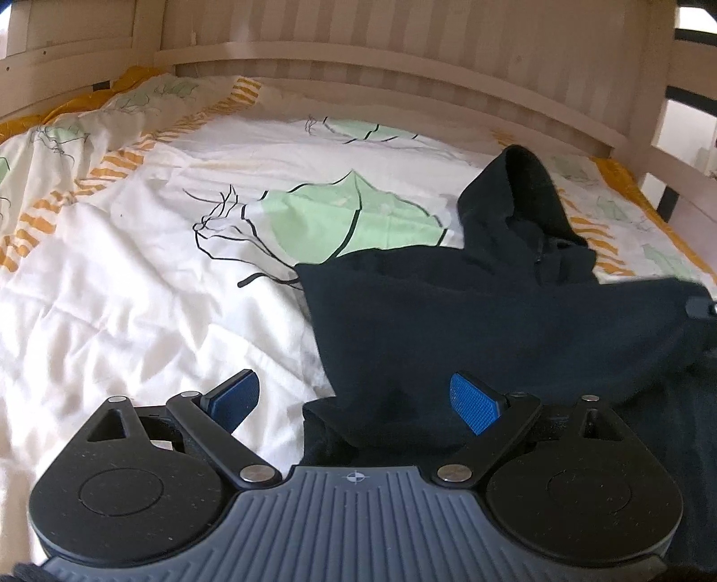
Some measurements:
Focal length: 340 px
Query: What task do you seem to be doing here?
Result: I seem to be handling or folding a dark garment on a bed.
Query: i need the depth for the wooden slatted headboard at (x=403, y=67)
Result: 34.2 in
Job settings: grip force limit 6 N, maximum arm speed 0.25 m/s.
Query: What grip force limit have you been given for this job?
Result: 6 N
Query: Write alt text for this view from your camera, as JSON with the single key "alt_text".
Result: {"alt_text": "A dark garment lies on a bed with a white, leaf-patterned cover, seen from above a black gripper with blue pads."}
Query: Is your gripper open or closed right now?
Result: The gripper is open, with a wide gap between its two blue-padded fingers.
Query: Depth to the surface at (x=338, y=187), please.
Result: 17.6 in
